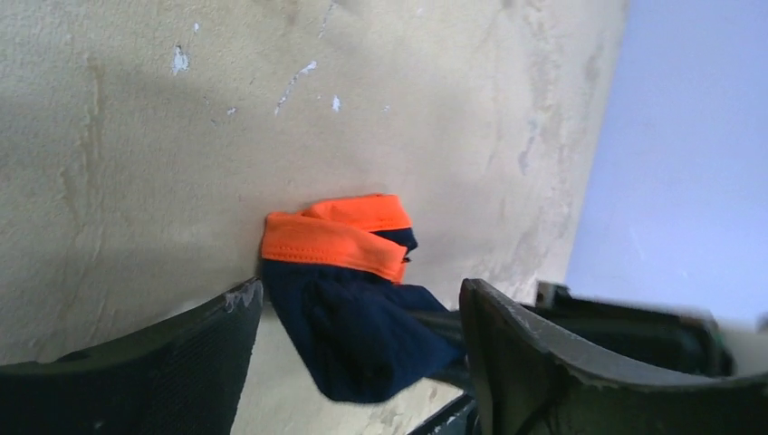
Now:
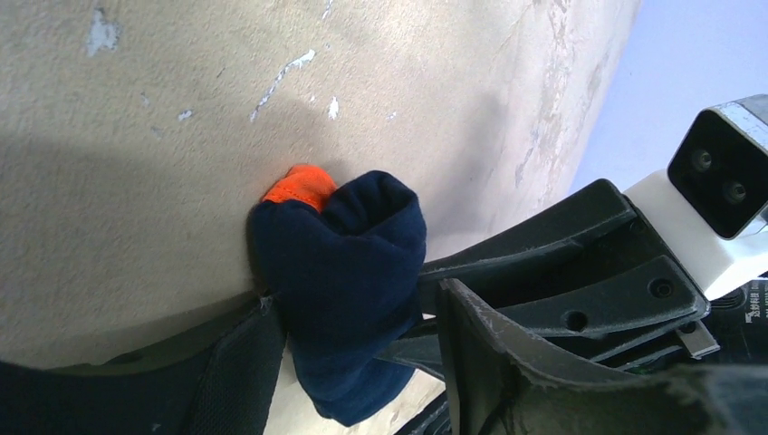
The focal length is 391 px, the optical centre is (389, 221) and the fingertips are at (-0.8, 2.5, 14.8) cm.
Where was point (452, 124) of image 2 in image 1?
[442, 115]
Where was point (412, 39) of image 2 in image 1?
[393, 47]
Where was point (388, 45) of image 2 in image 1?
[374, 53]
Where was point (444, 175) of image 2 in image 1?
[443, 160]
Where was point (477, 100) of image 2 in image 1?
[464, 94]
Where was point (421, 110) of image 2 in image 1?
[411, 103]
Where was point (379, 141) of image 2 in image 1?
[377, 130]
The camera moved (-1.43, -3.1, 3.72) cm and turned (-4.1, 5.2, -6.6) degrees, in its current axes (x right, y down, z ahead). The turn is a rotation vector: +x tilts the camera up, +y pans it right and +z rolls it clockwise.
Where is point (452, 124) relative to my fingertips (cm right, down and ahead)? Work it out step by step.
In image 1: (442, 115)
Lens distortion: small
Without the rotation = (442, 115) rotated by (4.1, -5.2, 6.6) degrees = (421, 90)
Shift in y = 90 - 124 = -34 px
Pixels from centre = 90 - 221 = -131 px
Depth = (focal length * move down - pixels from centre * move ahead) / shift = (391 * (-3.1) - (-131) * 3.72) / (-34) = (-1212.1 - (-487.32)) / (-34) = -724.78 / (-34) = 21.3 cm
Right of the camera = (x - centre x) * depth / focal length = (452 - 389) * 21.3 / 391 = 3.4 cm
Down from the camera = (y - centre y) * depth / focal length = (124 - 221) * 21.3 / 391 = -5.3 cm
From the fingertips = (right, down, depth) - fingertips = (3.4, -5.3, 21.3) - (-0.8, 2.5, 14.8) = (4.2, -7.8, 6.5) cm
Between the fingers? no
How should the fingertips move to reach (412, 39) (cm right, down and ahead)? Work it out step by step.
In image 1: (393, 47)
Lens distortion: small
Without the rotation = (393, 47) rotated by (4.1, -5.2, 6.6) degrees = (379, 12)
Shift in x = 379 - 412 = -33 px
Pixels from centre = 379 - 389 = -10 px
Depth = (focal length * move right - pixels from centre * move ahead) / shift = (391 * (-1.43) - (-10) * 3.72) / (-33) = (-559.13 - (-37.2)) / (-33) = -521.93 / (-33) = 15.8 cm
Right of the camera = (x - centre x) * depth / focal length = (412 - 389) * 15.8 / 391 = 0.9 cm
Down from the camera = (y - centre y) * depth / focal length = (39 - 221) * 15.8 / 391 = -7.4 cm
From the fingertips = (right, down, depth) - fingertips = (0.9, -7.4, 15.8) - (-0.8, 2.5, 14.8) = (1.7, -9.9, 1.0) cm
Between the fingers? no
